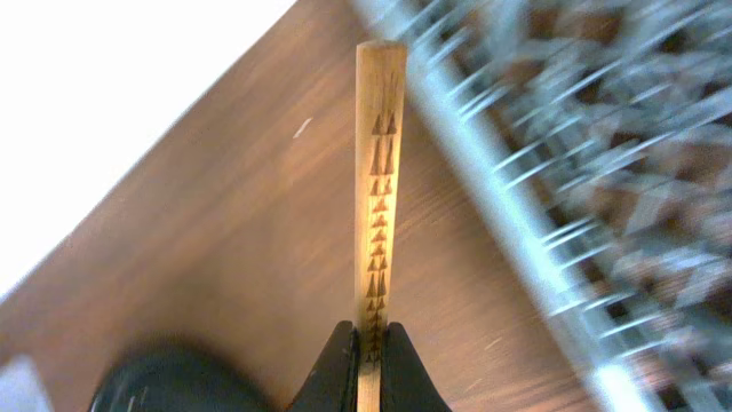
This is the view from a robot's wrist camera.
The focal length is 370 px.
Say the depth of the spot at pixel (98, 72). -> 0.317 meters.
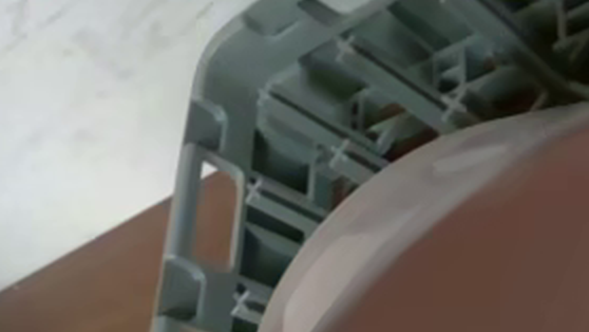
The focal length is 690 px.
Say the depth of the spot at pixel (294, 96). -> 0.405 meters.
